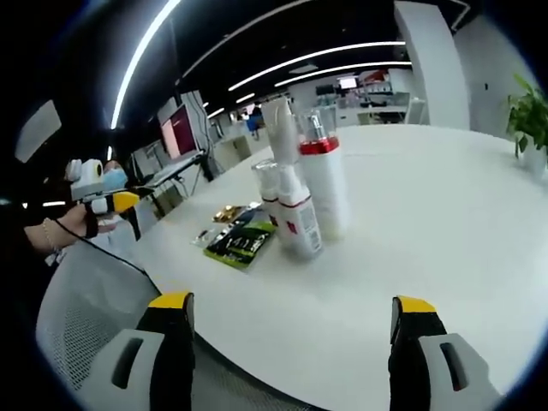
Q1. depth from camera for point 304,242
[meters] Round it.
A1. It's 0.20 meters away.

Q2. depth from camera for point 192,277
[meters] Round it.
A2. It's 0.25 meters away.

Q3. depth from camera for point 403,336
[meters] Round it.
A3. It's 0.05 meters away.

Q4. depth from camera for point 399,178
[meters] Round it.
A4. It's 0.32 meters away.

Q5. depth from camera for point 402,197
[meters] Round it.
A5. It's 0.27 meters away.

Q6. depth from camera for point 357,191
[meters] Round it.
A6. It's 0.33 meters away.

